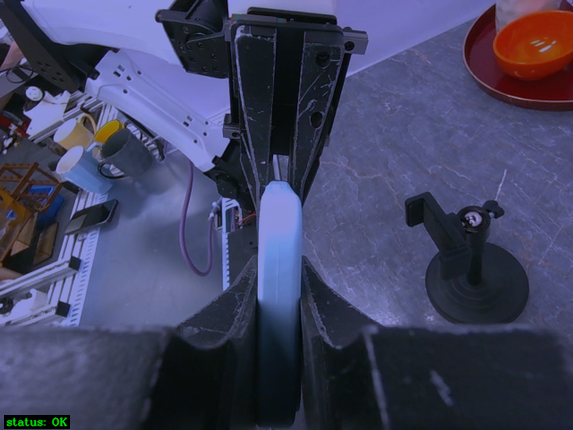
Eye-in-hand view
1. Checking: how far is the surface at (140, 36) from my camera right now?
32.4 cm
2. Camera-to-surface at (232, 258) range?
61.0 cm
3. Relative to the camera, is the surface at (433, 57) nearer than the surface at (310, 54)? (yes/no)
No
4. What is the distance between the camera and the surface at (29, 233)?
262.3 cm
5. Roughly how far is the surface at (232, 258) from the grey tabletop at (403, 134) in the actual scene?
36.2 cm
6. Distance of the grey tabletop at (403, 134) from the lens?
59.4 cm
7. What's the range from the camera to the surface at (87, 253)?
80.0 cm
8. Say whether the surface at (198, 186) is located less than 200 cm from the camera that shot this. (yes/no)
Yes
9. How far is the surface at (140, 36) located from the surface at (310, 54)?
22.1 cm
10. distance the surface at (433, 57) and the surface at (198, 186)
53.1 cm
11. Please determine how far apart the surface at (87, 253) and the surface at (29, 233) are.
234.6 cm
